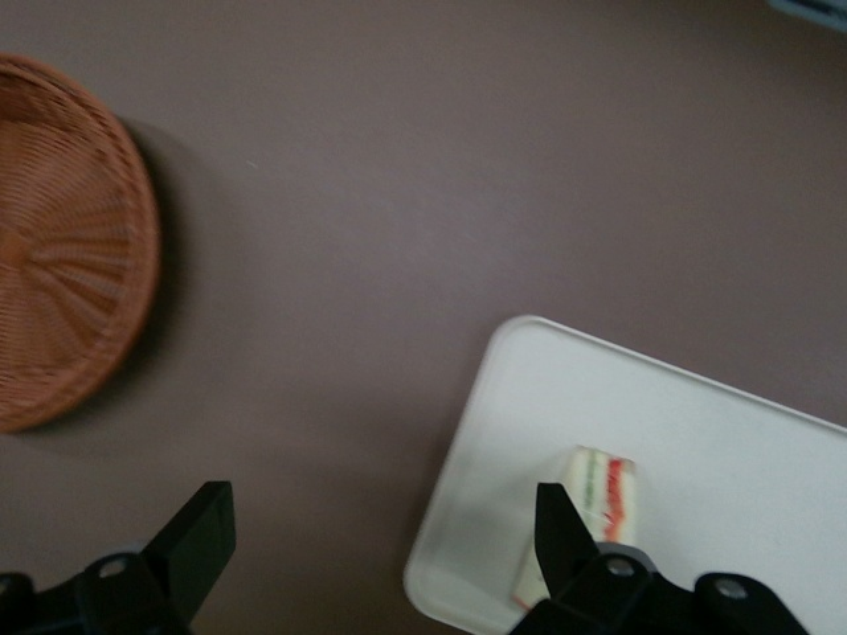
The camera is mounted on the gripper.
remaining stroke from the gripper tips to the tray at (740, 451) - 23.2cm
L/R of the sandwich at (602, 491) w.r.t. gripper - Right
the sandwich at (602, 491) offset from fingertips along pointing direction - 22.7cm
the basket at (60, 238) from fingertips, gripper axes - Left 28.4cm, up 7.9cm and forward 26.9cm
required lateral move for the tray at (740, 451) - Right
